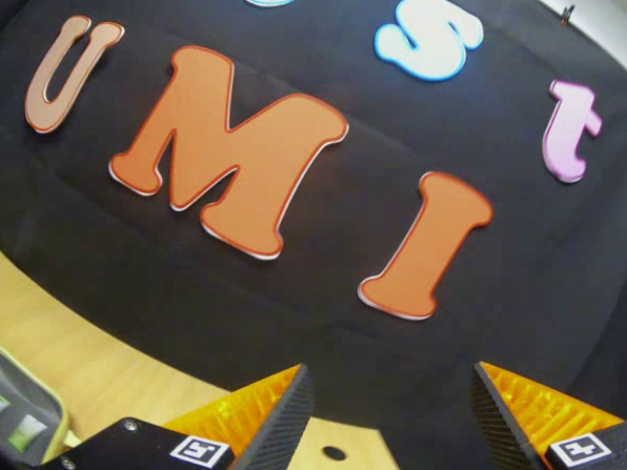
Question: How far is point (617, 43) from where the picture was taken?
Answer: 54 cm or so.

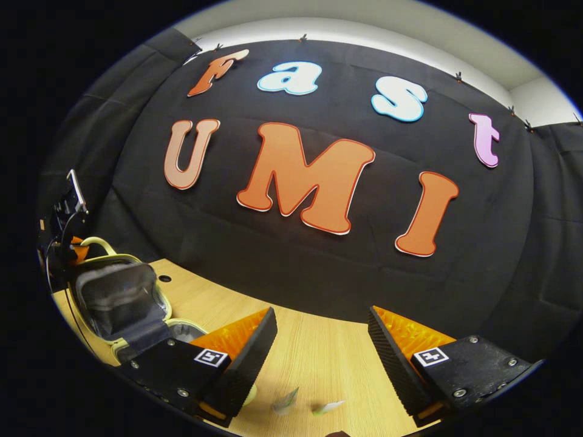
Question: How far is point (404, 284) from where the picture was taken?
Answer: 53 cm or so.

